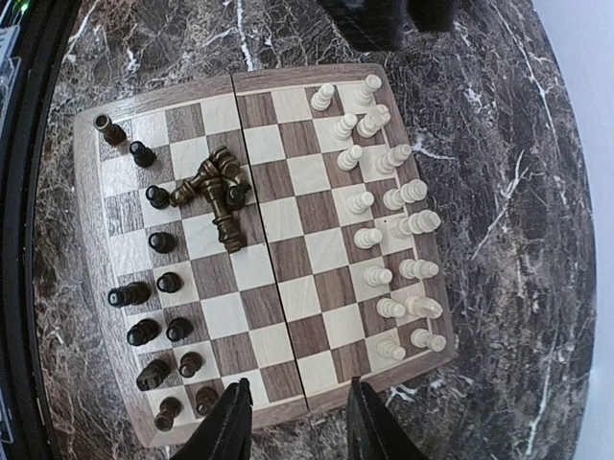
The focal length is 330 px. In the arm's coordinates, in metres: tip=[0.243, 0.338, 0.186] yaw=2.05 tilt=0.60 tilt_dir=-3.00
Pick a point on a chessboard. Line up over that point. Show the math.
Chessboard: at (282, 313)
Spot straight below the gripper: (257, 323)
Error right in the picture ≈ 0.018 m
Error up in the picture ≈ 0.007 m
Picture right, in the arm's axes = (cos(yaw), sin(yaw)) = (cos(2.05), sin(2.05)) = (-0.461, 0.887)
Picture up, in the arm's axes = (-sin(yaw), cos(yaw)) = (-0.887, -0.461)
Move = error right · picture right + error up · picture up = 0.018 · (-0.461, 0.887) + 0.007 · (-0.887, -0.461) = (-0.015, 0.013) m
Goal = tip + move = (0.243, 0.338) + (-0.015, 0.013) = (0.228, 0.351) m
Length of the move = √((-0.015)² + 0.013²) = 0.01985 m
Already lined up (within 0.02 m)? 0.01985 < 0.02, so yes
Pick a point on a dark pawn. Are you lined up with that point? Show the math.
Dark pawn: at (144, 155)
Spot straight below the gripper: (257, 323)
Error right in the picture ≈ -0.086 m
Error up in the picture ≈ 0.121 m
Picture right, in the arm's axes = (cos(yaw), sin(yaw)) = (cos(2.05), sin(2.05)) = (-0.461, 0.887)
Picture up, in the arm's axes = (-sin(yaw), cos(yaw)) = (-0.887, -0.461)
Move = error right · picture right + error up · picture up = -0.086 · (-0.461, 0.887) + 0.121 · (-0.887, -0.461) = (-0.068, -0.132) m
Goal = tip + move = (0.243, 0.338) + (-0.068, -0.132) = (0.175, 0.206) m
Length of the move = √((-0.068)² + (-0.132)²) = 0.148 m
Lined up (within 0.02 m)? 0.148 ≥ 0.02, so no
